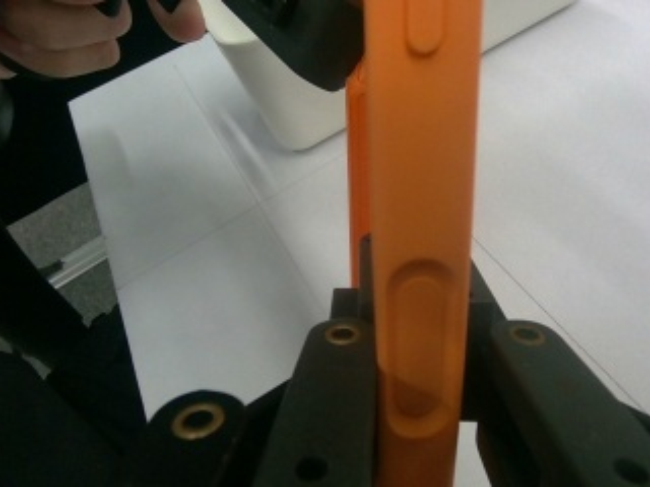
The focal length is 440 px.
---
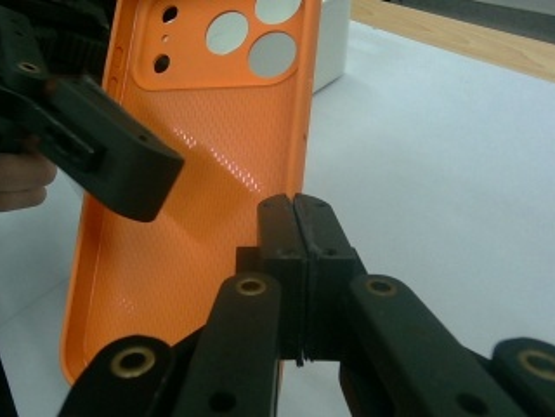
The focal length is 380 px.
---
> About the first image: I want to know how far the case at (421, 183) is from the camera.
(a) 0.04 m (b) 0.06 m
b
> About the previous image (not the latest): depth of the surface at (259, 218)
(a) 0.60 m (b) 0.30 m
b
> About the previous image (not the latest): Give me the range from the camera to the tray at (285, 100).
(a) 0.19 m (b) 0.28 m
b
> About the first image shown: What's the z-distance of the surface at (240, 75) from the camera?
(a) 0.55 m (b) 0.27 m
b
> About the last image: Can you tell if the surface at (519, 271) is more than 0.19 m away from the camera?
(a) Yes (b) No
a
